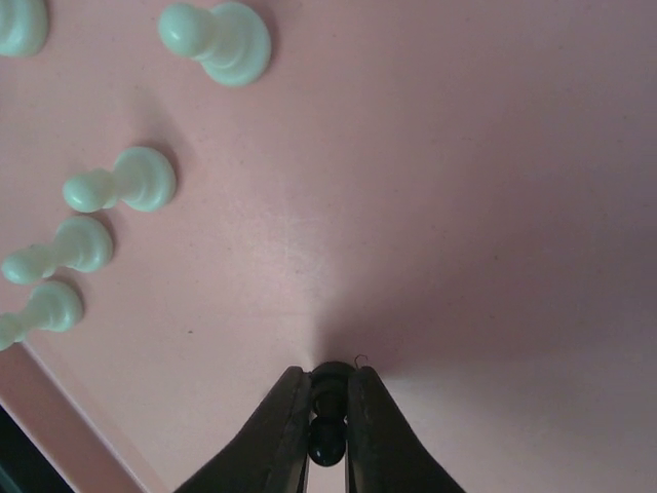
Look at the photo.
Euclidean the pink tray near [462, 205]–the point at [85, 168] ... 95 millimetres
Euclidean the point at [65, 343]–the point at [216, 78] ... 101 millimetres
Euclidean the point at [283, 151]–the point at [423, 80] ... 33 millimetres
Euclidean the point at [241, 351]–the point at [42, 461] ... 128 millimetres
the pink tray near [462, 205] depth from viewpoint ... 83 millimetres
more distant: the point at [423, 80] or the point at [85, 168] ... The point at [85, 168]
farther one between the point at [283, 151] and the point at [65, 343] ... The point at [65, 343]
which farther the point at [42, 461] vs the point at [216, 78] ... The point at [42, 461]
